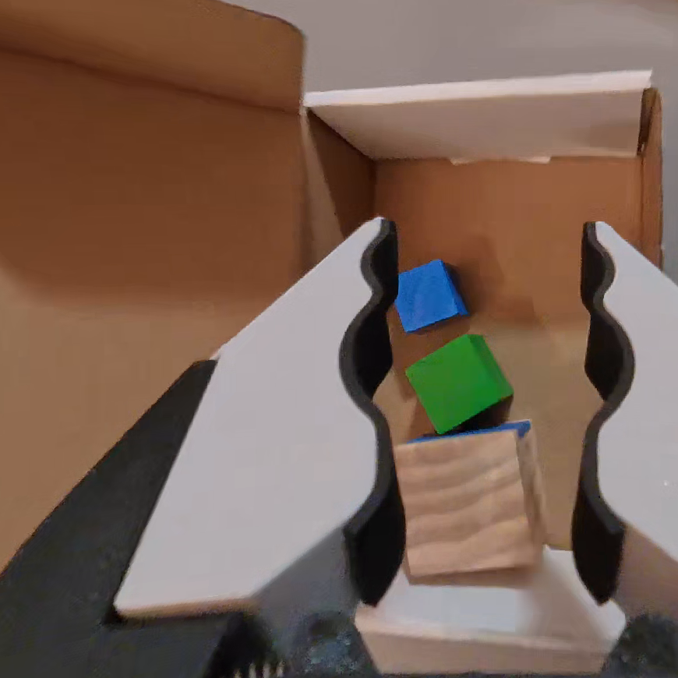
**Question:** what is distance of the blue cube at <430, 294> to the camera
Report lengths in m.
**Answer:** 0.212 m

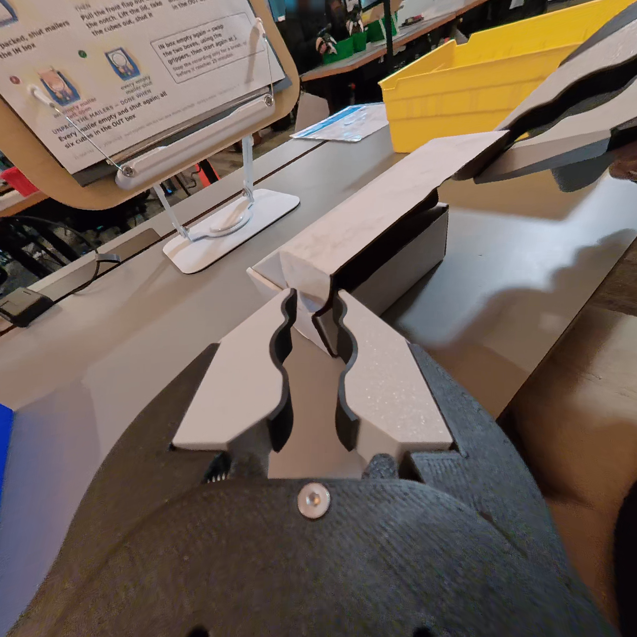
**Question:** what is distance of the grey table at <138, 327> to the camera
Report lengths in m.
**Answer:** 0.336 m

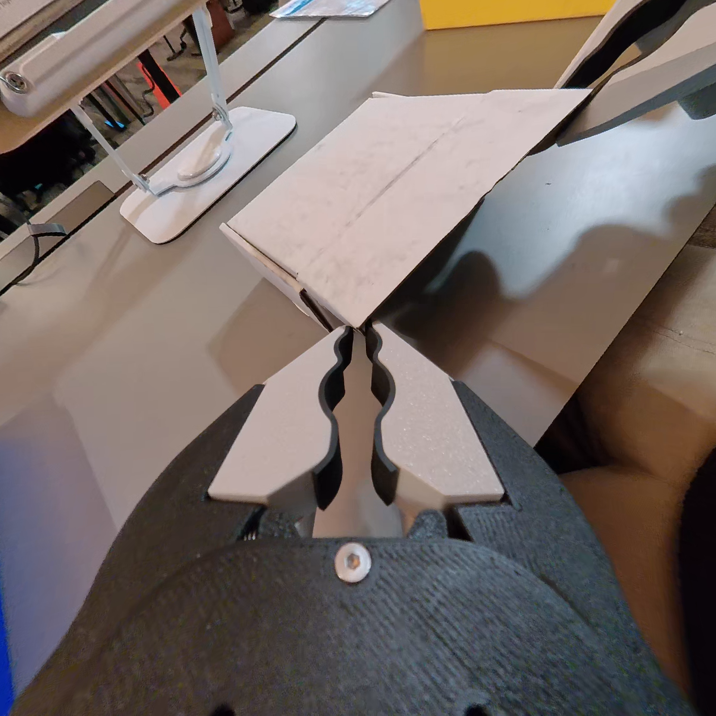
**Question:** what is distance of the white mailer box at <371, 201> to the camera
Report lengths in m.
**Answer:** 0.152 m

